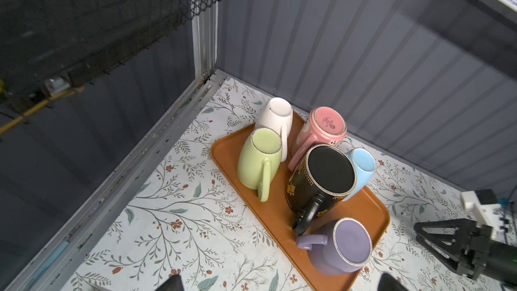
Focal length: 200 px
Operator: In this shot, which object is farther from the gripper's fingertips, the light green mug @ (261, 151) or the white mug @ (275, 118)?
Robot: the white mug
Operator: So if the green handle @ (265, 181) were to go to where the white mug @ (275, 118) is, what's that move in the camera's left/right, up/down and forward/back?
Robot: 1.6 cm to the right, 11.5 cm up, 3.9 cm forward
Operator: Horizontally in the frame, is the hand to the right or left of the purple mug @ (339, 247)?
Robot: left
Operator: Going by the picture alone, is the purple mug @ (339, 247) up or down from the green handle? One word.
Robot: down
